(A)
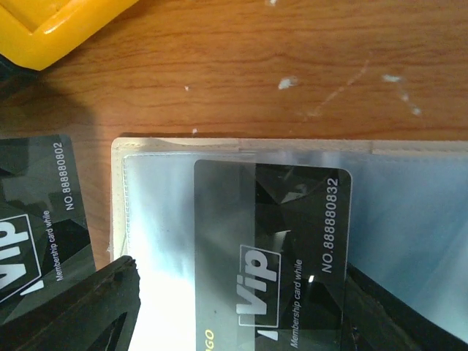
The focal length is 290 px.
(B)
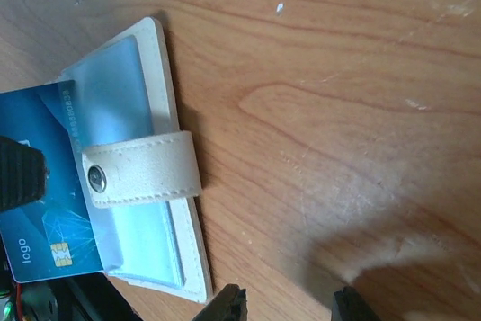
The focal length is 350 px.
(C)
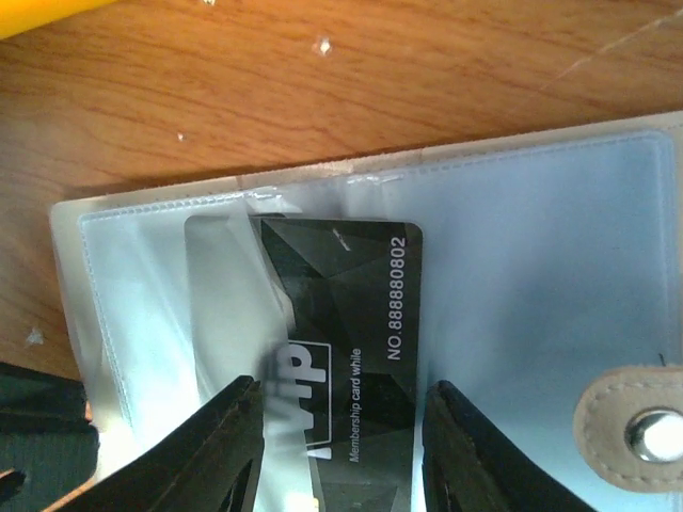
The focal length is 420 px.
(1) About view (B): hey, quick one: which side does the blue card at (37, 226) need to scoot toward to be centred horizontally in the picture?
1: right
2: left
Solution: 1
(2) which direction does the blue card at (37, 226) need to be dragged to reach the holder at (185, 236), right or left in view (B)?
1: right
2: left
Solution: 1
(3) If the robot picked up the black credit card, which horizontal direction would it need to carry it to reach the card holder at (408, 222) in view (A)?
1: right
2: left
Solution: 1
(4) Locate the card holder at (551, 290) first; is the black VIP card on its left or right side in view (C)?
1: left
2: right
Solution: 1
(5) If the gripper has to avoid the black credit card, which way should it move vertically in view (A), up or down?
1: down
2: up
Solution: 1
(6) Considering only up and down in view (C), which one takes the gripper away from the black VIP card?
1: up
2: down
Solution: 2
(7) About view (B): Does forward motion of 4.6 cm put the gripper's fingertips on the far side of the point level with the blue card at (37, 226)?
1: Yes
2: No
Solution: 2
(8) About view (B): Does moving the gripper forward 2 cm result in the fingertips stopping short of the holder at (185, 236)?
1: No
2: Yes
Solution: 2
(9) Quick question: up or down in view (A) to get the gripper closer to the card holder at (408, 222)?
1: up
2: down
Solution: 1
